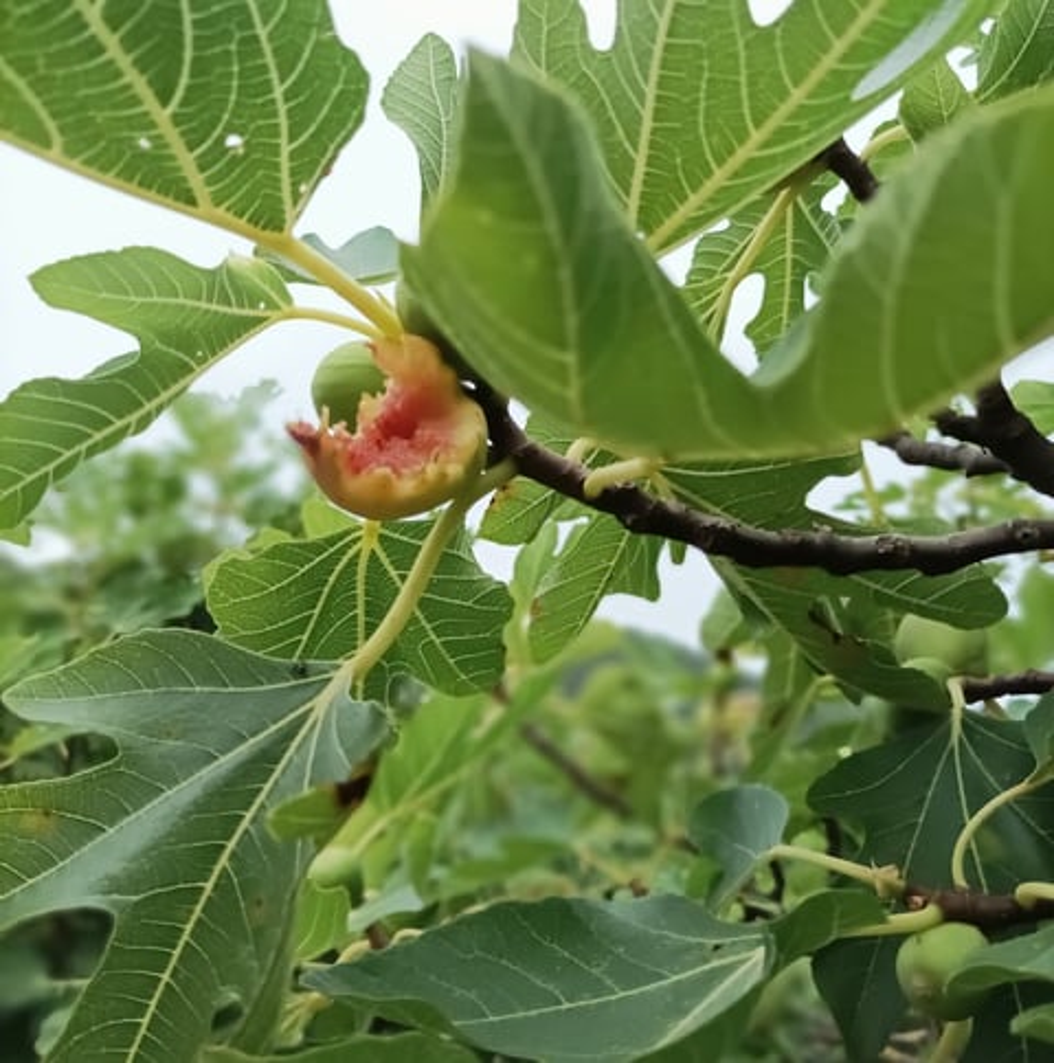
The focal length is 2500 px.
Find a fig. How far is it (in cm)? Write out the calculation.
Position in the image: (398, 438)
Endpoints: (330, 499), (460, 383)
Size in pixels = sqrt((460 - 330)^2 + (499 - 383)^2) = 174 px
Real size: about 4.7 cm
Depth = focal length * real size / size in pixels = 2500 * 4.7 / 174 = 67.5 cm
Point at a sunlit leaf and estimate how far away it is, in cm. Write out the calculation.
Position in the image: (361, 598)
Endpoints: (209, 583), (503, 622)
Size in pixels = sqrt((503 - 209)^2 + (622 - 583)^2) = 297 px
Real size: about 9.6 cm
Depth = focal length * real size / size in pixels = 2500 * 9.6 / 297 = 80.8 cm
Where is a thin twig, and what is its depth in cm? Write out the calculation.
Position in the image: (943, 455)
Endpoints: (877, 442), (1008, 468)
Size in pixels = sqrt((1008 - 877)^2 + (468 - 442)^2) = 134 px
Real size: about 4.5 cm
Depth = focal length * real size / size in pixels = 2500 * 4.5 / 134 = 84.0 cm
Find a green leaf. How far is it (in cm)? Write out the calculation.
Position in the image: (561, 280)
Endpoints: (464, 95), (675, 451)
Size in pixels = sqrt((675 - 464)^2 + (451 - 95)^2) = 414 px
Real size: about 9.1 cm
Depth = focal length * real size / size in pixels = 2500 * 9.1 / 414 = 55.0 cm
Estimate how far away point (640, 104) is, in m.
0.69
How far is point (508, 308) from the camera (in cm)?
55.1
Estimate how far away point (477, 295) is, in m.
0.55
